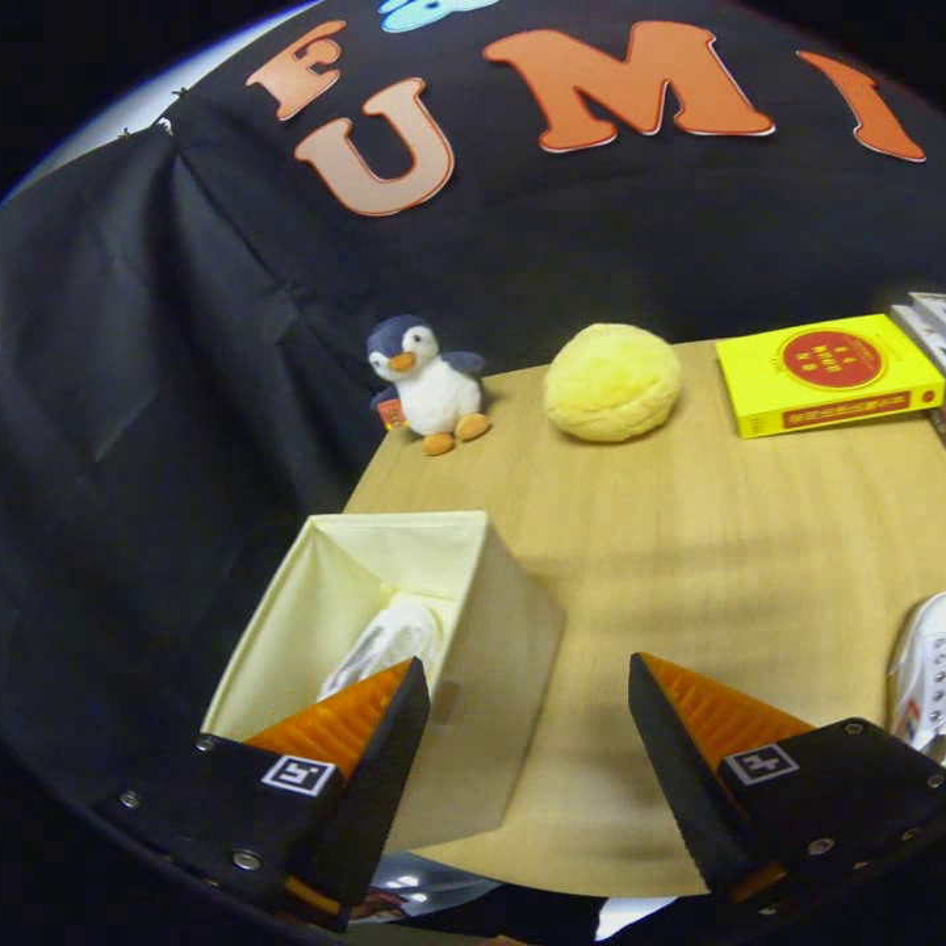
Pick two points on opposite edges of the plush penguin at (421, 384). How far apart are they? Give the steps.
Actual size ≈ 12.9 cm
Edge pixels: (386, 389), (478, 378)
Size in the image = √((478 − 386)² + (389 − 378)²) = 93 px
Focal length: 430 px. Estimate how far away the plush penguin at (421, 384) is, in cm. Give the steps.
Depth = focal length × actual size ÷ size in the image = 430 × 12.9 ÷ 93 = 59.6 cm
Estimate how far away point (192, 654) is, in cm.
63.0
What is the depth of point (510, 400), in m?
0.639
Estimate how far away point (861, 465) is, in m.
0.338
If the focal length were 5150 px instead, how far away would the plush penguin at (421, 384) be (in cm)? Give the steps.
Depth = focal length × actual size ÷ size in the image = 5150 × 12.9 ÷ 93 = 714.4 cm
